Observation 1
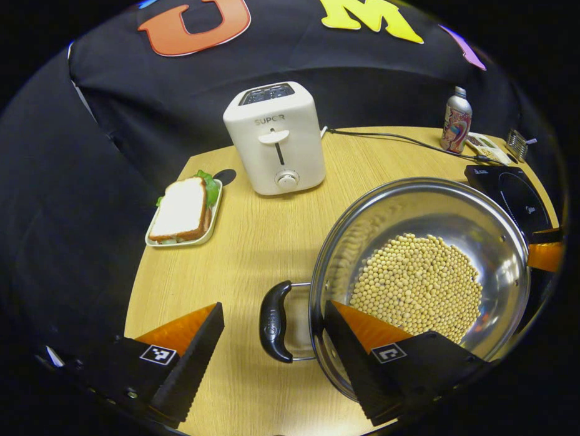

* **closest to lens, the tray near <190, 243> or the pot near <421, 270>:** The pot
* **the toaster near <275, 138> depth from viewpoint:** 217 mm
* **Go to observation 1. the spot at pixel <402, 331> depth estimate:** 86 mm
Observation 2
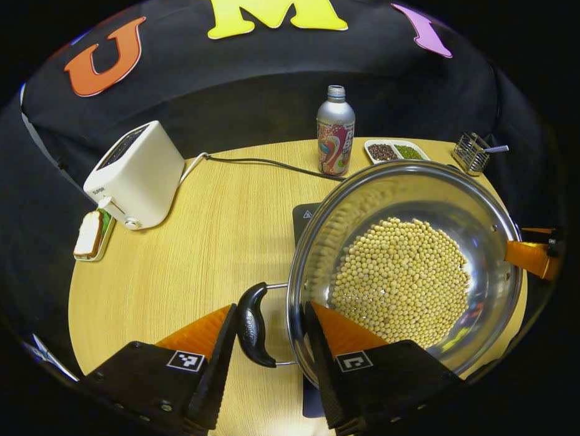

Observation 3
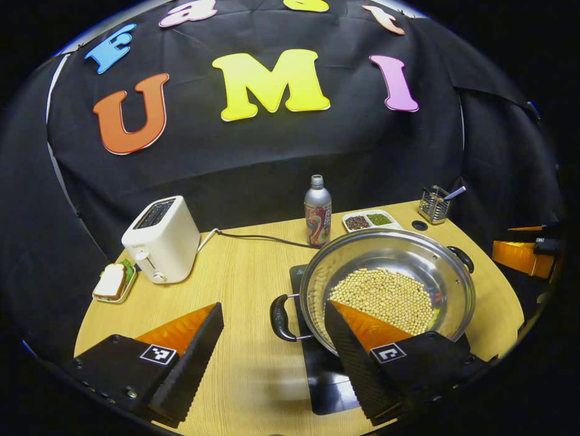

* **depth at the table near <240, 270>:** 437 mm
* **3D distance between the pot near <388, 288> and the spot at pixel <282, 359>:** 215 mm
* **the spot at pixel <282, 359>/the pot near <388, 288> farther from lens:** The pot near <388, 288>
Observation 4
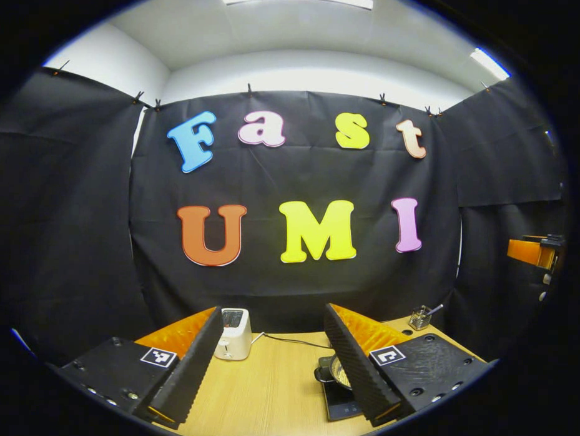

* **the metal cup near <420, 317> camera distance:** 589 mm
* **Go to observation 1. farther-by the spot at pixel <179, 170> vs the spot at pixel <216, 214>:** 257 mm
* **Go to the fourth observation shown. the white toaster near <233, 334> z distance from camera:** 486 mm
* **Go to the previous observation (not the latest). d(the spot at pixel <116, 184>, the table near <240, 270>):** 571 mm
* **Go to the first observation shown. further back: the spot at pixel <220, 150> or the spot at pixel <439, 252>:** The spot at pixel <220, 150>
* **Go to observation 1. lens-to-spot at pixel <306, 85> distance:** 399 mm
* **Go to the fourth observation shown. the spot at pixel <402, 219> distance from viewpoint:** 860 mm
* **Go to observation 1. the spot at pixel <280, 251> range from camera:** 252 mm
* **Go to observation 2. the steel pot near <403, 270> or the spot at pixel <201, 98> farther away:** The spot at pixel <201, 98>
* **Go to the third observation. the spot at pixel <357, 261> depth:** 323 mm
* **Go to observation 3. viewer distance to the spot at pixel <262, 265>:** 445 mm
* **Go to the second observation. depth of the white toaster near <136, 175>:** 249 mm
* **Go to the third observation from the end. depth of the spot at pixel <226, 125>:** 456 mm
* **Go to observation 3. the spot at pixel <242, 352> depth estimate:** 253 mm
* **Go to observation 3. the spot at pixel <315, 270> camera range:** 276 mm
